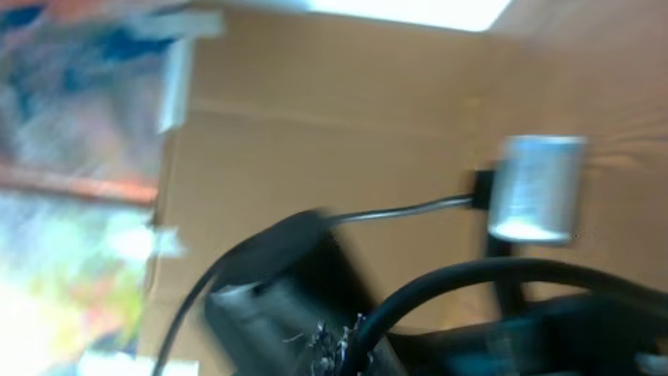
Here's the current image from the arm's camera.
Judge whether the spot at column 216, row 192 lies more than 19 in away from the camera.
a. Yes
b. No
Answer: a.
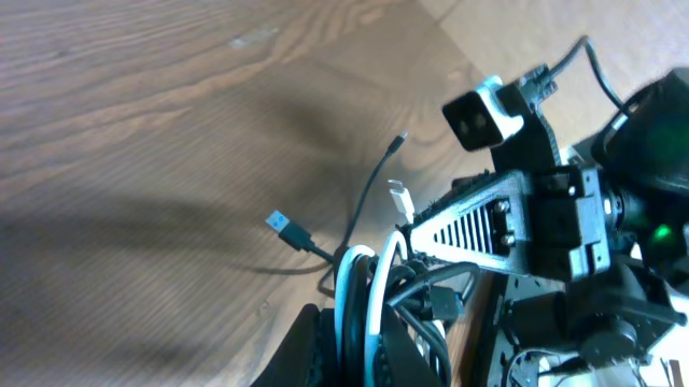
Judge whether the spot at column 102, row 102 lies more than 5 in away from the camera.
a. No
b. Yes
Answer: b.
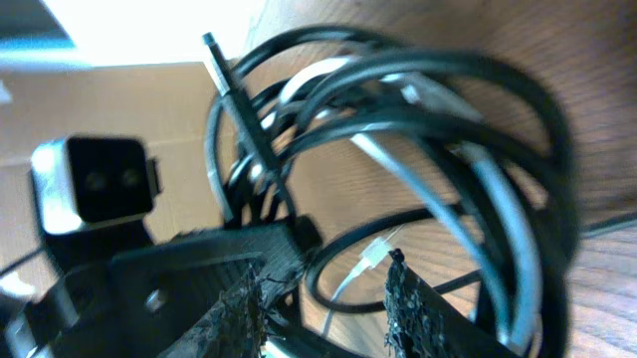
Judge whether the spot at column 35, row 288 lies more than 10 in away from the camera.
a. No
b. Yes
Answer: b.
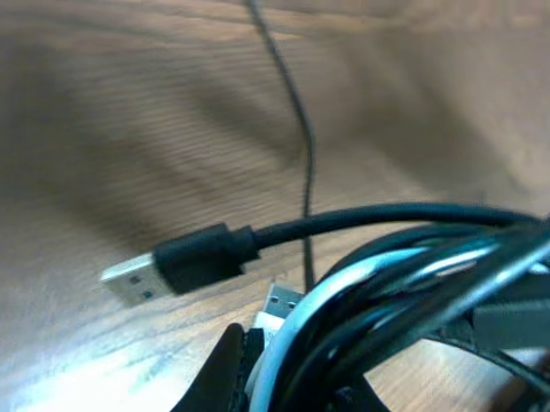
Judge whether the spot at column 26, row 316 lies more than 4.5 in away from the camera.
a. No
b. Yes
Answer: b.
